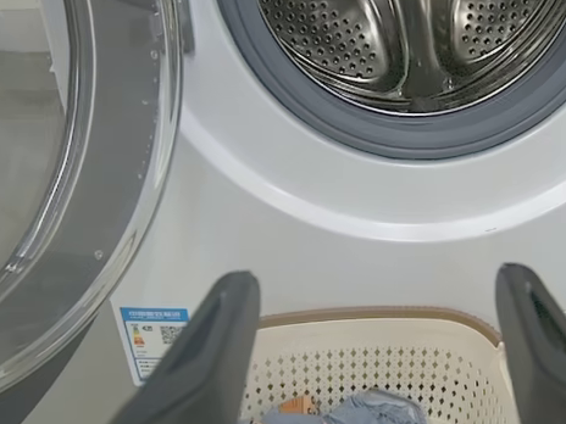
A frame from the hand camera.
The distance of the surface at (304,408) from the surface at (500,130) is about 321 mm.
In the depth comparison of the surface at (525,88) and the surface at (92,145), the closer one is the surface at (92,145).
The camera is separated from the surface at (128,99) by 343 mm.
The 3D distance between the surface at (92,145) and the surface at (128,99) comes to 34 mm.
The range from the camera to the surface at (367,265) is 558 mm.
The distance from the camera to the surface at (500,130) comes out to 490 mm.
